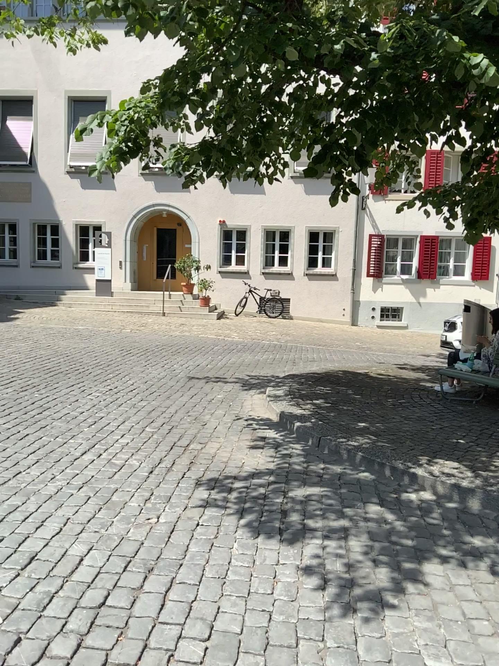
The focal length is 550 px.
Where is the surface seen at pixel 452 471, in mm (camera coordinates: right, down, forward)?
(1494, 1035, 4109)

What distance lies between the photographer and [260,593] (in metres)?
2.57

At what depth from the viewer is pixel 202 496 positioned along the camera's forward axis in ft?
11.9

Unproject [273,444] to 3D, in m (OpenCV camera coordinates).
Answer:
(0.19, 0.96, 4.69)

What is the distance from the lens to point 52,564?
8.93 ft

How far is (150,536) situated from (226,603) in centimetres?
75

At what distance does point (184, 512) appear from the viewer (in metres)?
3.39

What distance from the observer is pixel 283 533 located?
125 inches

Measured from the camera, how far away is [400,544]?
3.09 metres

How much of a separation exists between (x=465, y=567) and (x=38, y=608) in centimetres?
208

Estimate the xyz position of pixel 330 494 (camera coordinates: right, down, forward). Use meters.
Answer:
(0.54, 1.10, 3.74)

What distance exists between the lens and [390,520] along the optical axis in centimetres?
337

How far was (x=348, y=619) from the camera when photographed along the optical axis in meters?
2.41

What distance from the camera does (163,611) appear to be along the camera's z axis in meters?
2.40
